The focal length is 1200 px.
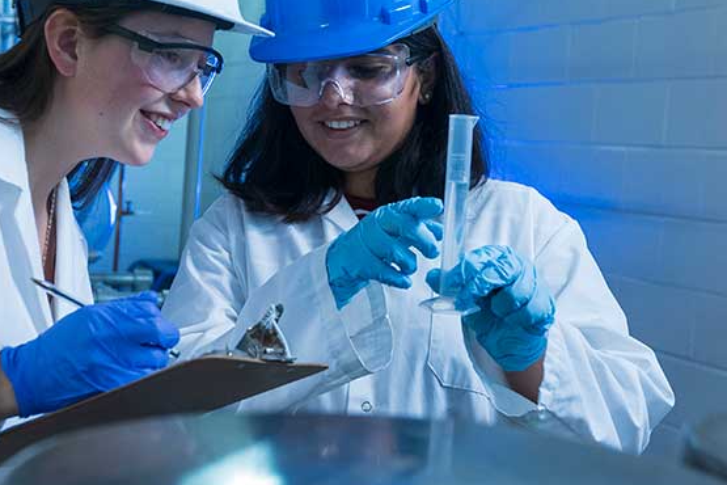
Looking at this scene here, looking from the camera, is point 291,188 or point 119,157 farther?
point 291,188

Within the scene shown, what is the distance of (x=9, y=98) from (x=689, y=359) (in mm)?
1584

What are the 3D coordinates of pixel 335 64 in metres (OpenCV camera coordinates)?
(-0.04, -0.28, 1.92)

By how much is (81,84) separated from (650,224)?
1.52 metres

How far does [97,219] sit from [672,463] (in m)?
2.01

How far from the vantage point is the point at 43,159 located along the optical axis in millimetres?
1587

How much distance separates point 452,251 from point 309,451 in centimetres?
110

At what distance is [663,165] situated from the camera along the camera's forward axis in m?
2.63

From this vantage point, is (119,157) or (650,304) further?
(650,304)

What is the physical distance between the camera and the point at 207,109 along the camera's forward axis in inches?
220

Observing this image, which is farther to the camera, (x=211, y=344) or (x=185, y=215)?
(x=185, y=215)

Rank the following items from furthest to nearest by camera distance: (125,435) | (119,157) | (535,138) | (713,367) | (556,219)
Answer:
1. (535,138)
2. (713,367)
3. (556,219)
4. (119,157)
5. (125,435)

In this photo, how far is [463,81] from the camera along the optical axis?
210 centimetres

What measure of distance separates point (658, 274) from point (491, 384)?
3.37 feet

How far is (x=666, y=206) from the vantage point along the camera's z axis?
2.62 meters

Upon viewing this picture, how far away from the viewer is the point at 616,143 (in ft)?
9.17

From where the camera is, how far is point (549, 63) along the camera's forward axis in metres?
3.05

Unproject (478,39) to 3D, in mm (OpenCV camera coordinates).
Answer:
(323, -570, 3383)

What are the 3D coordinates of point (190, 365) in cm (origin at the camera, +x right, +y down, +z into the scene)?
(-15, 11, 106)

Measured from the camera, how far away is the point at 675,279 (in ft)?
8.53

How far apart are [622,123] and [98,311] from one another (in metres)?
1.75

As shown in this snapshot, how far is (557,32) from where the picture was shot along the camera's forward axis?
9.92 feet

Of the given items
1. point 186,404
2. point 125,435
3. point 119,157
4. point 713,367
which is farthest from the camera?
point 713,367
